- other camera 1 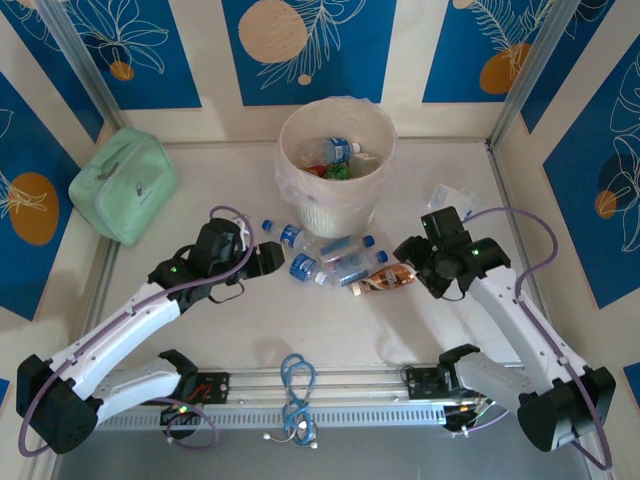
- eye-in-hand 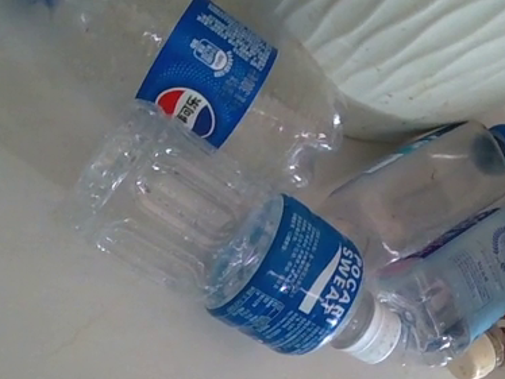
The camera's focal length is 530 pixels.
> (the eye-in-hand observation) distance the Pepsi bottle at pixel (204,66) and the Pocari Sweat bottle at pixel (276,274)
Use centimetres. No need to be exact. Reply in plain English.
Looks like 9 centimeters.
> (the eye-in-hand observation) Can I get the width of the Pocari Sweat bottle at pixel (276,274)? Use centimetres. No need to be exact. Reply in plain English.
6 centimeters wide.
